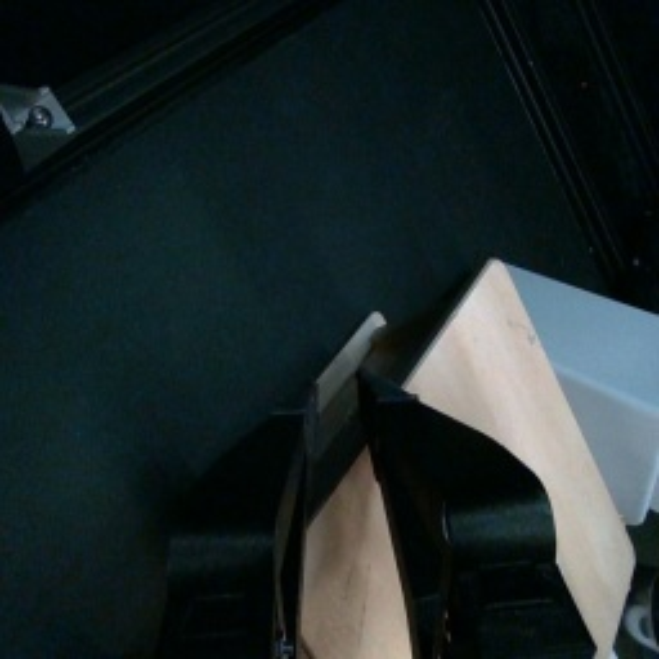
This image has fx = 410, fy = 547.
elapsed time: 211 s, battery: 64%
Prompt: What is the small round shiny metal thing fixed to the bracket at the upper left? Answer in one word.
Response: Screw

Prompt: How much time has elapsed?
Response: 211 seconds

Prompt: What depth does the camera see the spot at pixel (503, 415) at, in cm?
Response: around 16.2 cm

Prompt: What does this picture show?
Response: A black gripper reaches over a dark surface beside a light wooden board and a pale box-shaped object, with dark rails along the edges.

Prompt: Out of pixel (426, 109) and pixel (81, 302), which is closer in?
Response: pixel (81, 302)

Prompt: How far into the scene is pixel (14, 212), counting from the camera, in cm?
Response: around 16.5 cm

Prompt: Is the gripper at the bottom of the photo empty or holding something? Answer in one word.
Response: Holding

